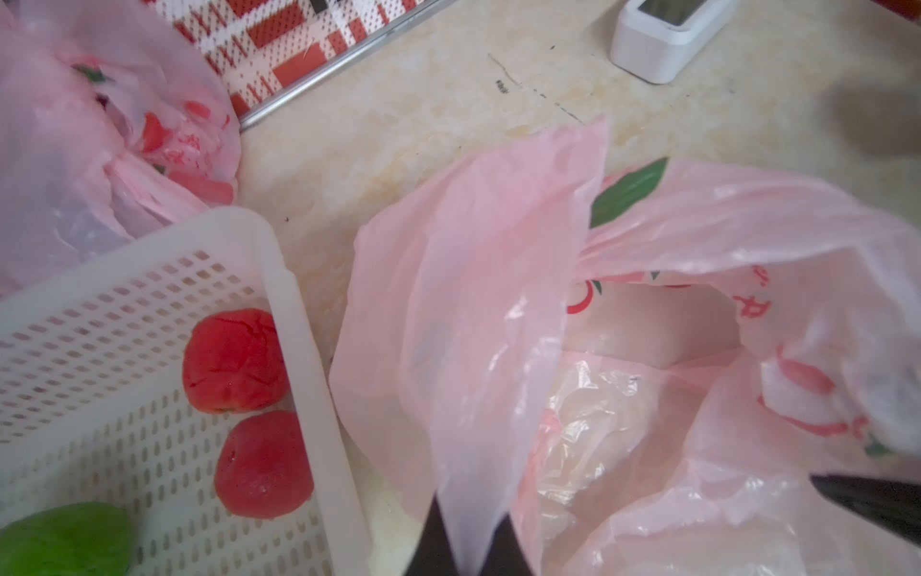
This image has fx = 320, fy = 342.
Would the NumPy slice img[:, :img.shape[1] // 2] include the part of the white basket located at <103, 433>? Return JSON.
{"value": "yes"}
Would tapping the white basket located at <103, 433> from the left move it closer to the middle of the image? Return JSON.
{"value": "yes"}
